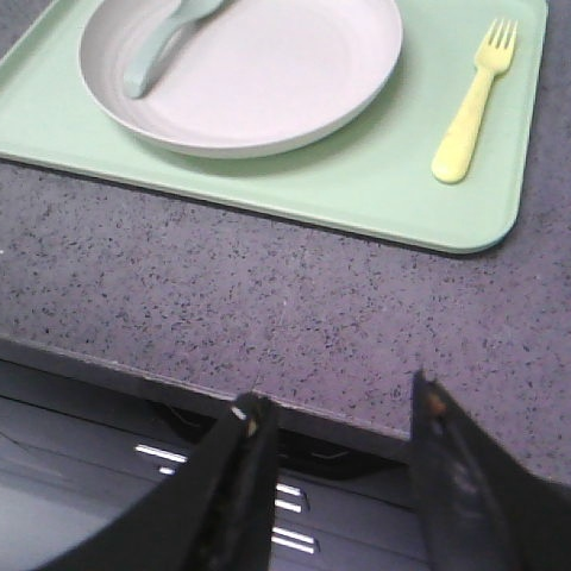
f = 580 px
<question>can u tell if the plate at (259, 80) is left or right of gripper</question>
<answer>Left</answer>
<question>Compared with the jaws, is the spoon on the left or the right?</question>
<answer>Left</answer>
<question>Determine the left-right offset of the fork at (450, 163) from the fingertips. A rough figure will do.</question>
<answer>71 millimetres to the right</answer>
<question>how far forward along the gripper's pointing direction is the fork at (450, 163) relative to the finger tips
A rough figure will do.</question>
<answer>~273 millimetres</answer>
